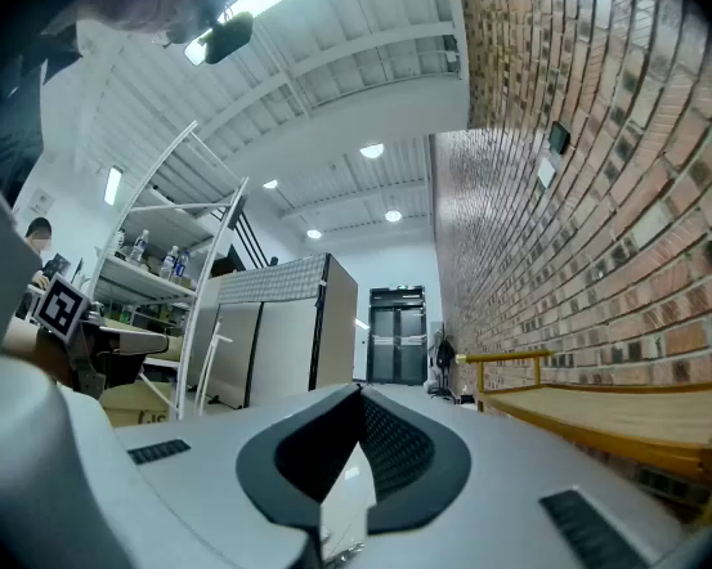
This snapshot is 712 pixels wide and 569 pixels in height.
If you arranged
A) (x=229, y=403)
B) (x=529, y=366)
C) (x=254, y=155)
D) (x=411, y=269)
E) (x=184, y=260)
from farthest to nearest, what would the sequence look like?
(x=411, y=269) > (x=229, y=403) > (x=254, y=155) > (x=184, y=260) > (x=529, y=366)

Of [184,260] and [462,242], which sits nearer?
[184,260]

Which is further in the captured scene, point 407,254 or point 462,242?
point 407,254

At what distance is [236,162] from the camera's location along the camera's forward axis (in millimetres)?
1713

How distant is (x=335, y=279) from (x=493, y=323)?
1.536m

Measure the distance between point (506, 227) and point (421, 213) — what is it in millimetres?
6079

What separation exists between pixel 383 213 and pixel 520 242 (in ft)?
20.500

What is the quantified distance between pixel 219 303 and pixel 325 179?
4.649 m

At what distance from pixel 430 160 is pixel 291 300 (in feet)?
15.087

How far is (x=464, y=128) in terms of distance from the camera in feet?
4.041

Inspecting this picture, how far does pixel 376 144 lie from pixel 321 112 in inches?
22.40

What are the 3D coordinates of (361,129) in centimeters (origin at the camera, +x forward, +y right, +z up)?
(139.3, 3.8, 131.4)

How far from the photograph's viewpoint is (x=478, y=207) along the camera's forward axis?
1427 mm

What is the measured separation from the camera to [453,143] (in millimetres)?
1766

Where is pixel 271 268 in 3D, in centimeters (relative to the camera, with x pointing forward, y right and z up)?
(231.0, -105.7, 20.2)

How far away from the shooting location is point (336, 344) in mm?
1977

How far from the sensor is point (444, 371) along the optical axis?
9.941ft

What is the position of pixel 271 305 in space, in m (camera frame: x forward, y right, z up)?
(2.083, -0.956, -0.237)

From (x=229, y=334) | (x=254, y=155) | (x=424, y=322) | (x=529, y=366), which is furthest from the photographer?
(x=424, y=322)

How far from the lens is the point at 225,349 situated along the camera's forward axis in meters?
2.141

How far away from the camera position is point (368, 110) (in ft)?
4.034

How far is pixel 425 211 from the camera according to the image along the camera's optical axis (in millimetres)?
6330

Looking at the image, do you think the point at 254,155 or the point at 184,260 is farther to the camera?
the point at 254,155
